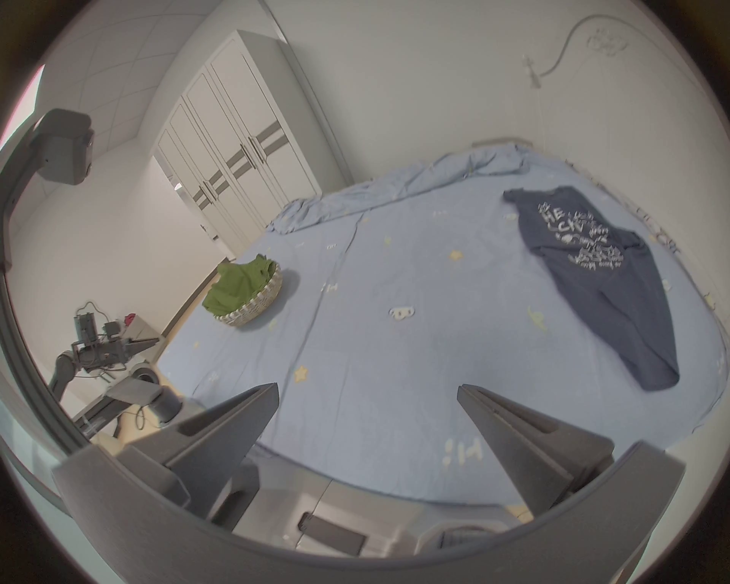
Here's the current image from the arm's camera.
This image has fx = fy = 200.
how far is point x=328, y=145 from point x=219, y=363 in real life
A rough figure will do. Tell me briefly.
~189 cm
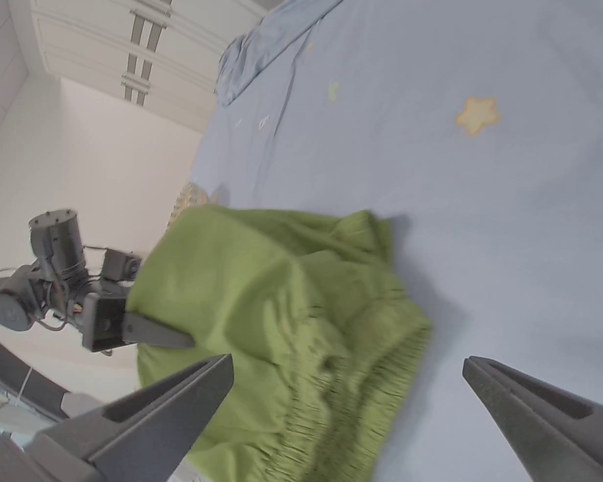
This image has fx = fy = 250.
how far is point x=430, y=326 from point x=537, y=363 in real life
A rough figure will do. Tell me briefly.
~7 cm
